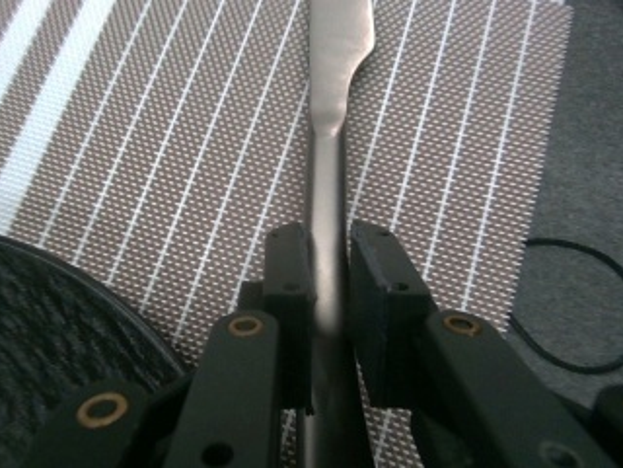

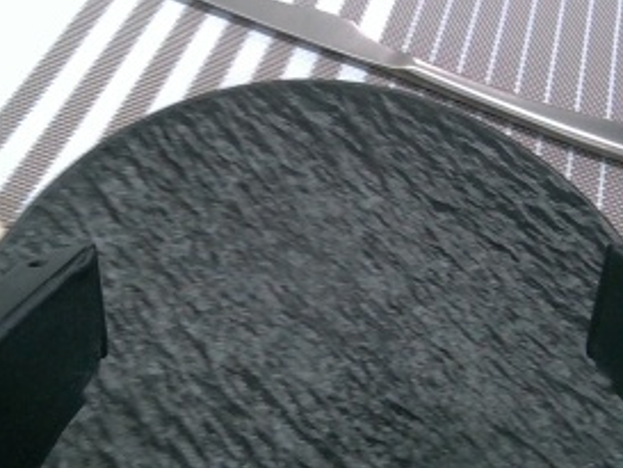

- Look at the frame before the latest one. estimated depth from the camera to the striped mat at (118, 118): 13.5 centimetres
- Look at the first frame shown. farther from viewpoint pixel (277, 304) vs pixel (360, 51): pixel (360, 51)
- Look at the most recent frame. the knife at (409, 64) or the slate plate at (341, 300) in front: the slate plate
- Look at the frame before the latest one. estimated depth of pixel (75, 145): 13.3 centimetres
